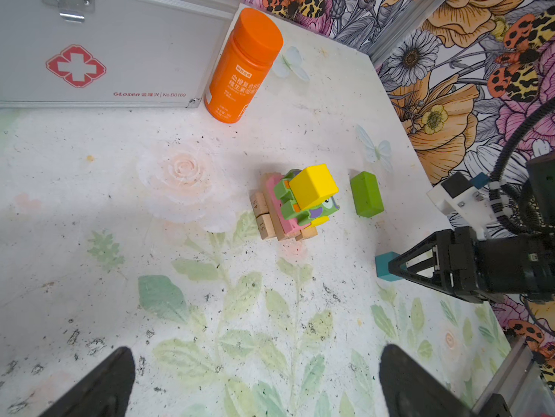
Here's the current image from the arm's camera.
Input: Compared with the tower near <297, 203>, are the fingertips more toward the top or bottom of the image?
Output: bottom
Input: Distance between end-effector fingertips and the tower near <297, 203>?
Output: 18.0 cm
